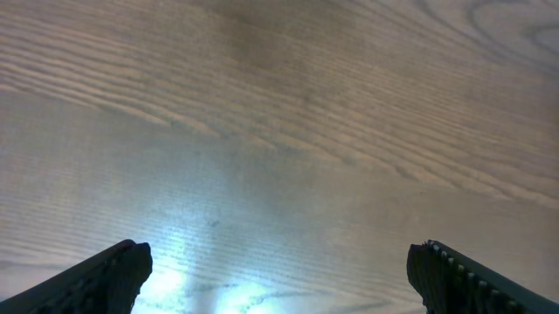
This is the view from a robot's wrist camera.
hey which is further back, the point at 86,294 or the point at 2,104 point at 2,104
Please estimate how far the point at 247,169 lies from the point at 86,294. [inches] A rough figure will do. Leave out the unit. 11
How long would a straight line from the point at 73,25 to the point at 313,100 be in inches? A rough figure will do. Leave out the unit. 11
